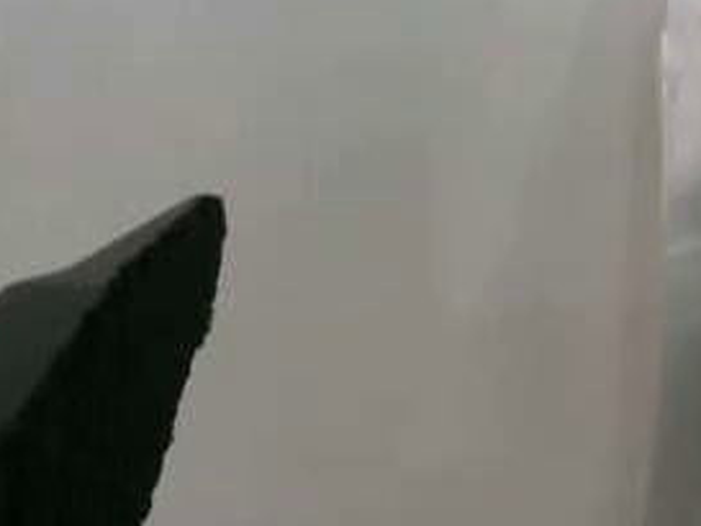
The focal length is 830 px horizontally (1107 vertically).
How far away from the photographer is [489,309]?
428 millimetres

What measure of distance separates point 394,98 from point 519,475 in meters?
0.173

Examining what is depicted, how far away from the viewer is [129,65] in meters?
0.402

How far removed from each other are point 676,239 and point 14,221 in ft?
1.020

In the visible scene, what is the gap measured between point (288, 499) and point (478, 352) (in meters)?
0.120

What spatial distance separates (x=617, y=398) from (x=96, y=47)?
0.962 feet

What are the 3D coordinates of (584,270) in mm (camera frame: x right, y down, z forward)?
(122, 3, 420)

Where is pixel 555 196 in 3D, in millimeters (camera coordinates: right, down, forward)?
(105, -25, 410)

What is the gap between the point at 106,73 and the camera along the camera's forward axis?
1.325 ft

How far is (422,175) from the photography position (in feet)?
1.345

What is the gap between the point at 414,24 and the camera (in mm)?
390

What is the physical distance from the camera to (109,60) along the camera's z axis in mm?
402

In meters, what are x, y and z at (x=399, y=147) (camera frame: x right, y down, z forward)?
(0.026, -0.042, 0.407)

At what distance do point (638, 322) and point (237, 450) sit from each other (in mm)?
218

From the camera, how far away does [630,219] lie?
1.346 ft

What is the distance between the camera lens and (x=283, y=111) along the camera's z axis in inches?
15.94

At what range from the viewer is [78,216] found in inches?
16.69

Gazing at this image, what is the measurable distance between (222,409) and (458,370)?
12.4 cm
